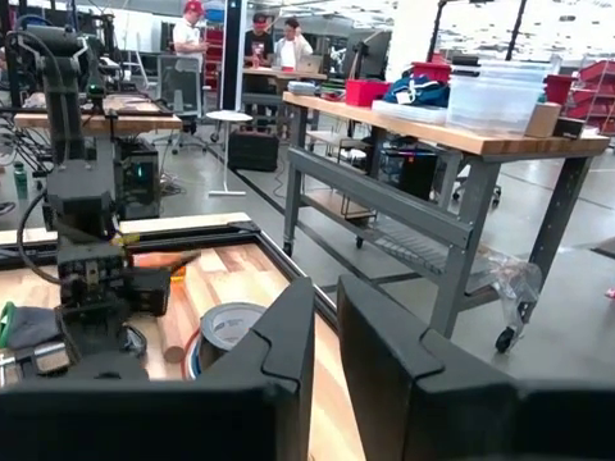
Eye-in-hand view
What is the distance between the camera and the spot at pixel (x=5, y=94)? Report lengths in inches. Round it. It's about 83 in away.
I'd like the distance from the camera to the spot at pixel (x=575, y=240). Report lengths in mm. It's 3407 mm away.
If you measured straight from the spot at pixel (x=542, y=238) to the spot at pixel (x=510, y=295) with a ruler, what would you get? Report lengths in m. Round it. Best guess: 0.33 m.
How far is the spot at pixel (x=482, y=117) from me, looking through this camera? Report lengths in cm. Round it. Roughly 136 cm.
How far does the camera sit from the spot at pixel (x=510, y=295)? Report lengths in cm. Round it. It's roughly 164 cm from the lens.
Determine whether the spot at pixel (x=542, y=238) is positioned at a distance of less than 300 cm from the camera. Yes
